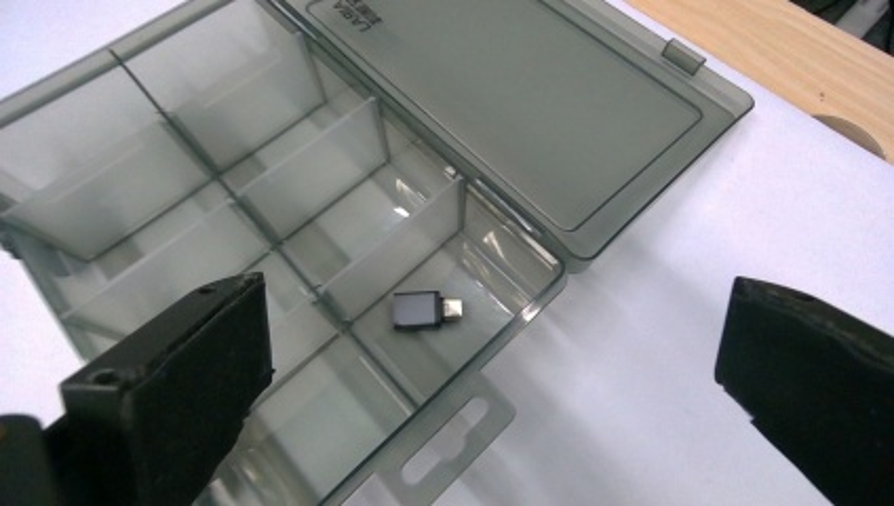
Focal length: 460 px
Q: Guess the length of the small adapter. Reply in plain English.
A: The real-world length of the small adapter comes to approximately 0.027 m.
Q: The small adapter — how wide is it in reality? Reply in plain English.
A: Width-wise, the small adapter comes in at 0.014 m.
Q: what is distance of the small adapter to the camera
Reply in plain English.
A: The small adapter lies at roughly 0.176 m from the camera.
